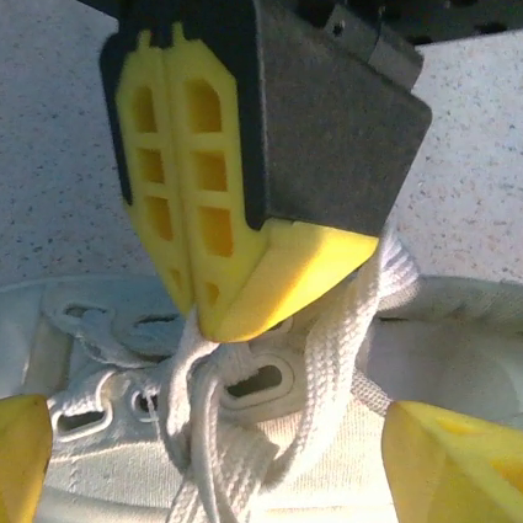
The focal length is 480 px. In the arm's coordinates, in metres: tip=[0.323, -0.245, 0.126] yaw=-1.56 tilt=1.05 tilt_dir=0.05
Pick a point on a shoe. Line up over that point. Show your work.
Shoe: pixel (191, 442)
Spot straight below the gripper: (223, 453)
Gap right in the image ≈ -0.007 m
Gap up in the image ≈ 0.002 m
Image right, in the arm's axes = (cos(yaw), sin(yaw)) = (cos(-1.56), sin(-1.56)) = (0.011, -1.000)
Image up, in the arm's axes = (-sin(yaw), cos(yaw)) = (1.000, 0.011)
Move = gap right × image right + gap up × image up = -0.007 × (0.011, -1.000) + 0.002 × (1.000, 0.011) = (0.002, 0.007) m
Target = tip + move = (0.323, -0.245) + (0.002, 0.007) = (0.325, -0.238) m
Length of the move = √(0.002² + 0.007²) = 0.007 m
Already lined up (within 0.02 m)? 0.007 < 0.02, so yes
